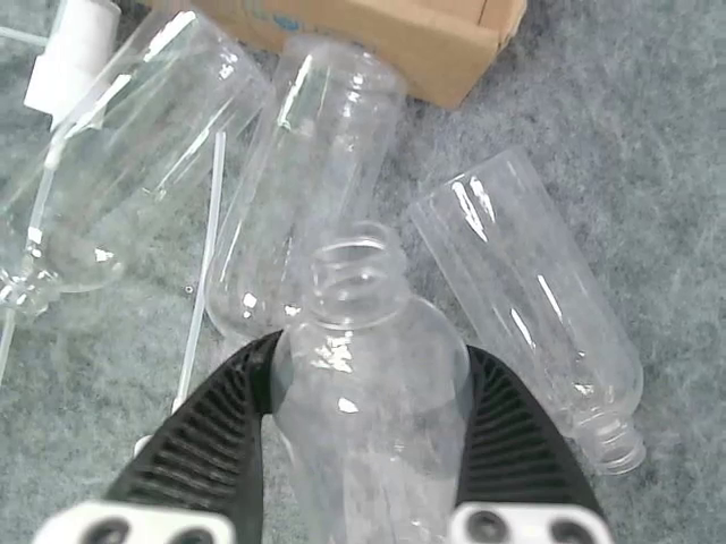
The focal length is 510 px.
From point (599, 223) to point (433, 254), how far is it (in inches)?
2.53

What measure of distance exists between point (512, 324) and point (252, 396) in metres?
0.116

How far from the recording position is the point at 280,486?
0.184 metres

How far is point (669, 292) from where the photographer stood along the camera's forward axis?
197mm

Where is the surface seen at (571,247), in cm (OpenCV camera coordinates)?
(8.1, -0.8, 19.6)

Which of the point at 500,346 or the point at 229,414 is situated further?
the point at 500,346

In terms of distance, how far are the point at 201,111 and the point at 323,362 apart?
0.119 m

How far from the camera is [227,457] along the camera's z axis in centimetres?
9.2

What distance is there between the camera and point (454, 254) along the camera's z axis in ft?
0.638

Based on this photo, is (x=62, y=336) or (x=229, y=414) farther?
(x=62, y=336)

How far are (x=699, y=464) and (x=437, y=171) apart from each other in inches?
5.85

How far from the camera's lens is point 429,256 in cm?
19.4

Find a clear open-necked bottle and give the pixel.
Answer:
(368, 374)

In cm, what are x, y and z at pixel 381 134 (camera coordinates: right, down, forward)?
(0.9, -4.9, 18.6)

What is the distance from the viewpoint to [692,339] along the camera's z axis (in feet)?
0.647

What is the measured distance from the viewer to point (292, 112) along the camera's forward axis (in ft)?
0.606

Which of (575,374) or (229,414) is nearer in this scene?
(229,414)

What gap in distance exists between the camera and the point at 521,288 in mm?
195
